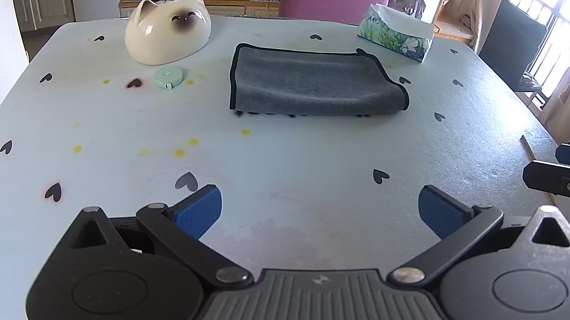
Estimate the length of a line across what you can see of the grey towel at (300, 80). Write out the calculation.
Real span ≈ 28.8 cm
Edge pixels: (230, 77), (400, 85)
Span in the image = √((400 − 230)² + (85 − 77)²) = 170 px
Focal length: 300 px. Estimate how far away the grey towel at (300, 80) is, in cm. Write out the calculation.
Depth = focal length × real span ÷ span in the image = 300 × 28.8 ÷ 170 = 50.8 cm
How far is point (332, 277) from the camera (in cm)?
6.0
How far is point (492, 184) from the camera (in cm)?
41.9
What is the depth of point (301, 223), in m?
0.319
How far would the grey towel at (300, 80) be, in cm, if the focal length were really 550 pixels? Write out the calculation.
Depth = focal length × real span ÷ span in the image = 550 × 28.8 ÷ 170 = 93.2 cm
